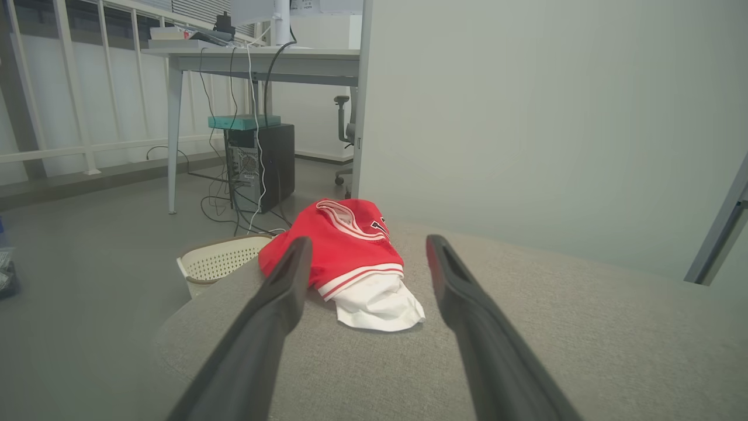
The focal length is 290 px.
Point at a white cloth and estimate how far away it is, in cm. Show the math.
Pixel: (377, 306)
Opposite edges: (364, 278), (388, 331)
Apparent span = √((388 - 364)² + (331 - 278)²) = 58 px
Physical span ≈ 6.4 cm
Distance from the camera = focal length · physical span / apparent span = 290 · 6.4 / 58 = 32.0 cm
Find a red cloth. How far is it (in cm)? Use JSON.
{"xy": [354, 253], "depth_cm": 39.2}
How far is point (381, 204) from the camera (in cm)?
97.8
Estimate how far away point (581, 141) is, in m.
0.716
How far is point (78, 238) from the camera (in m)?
1.255
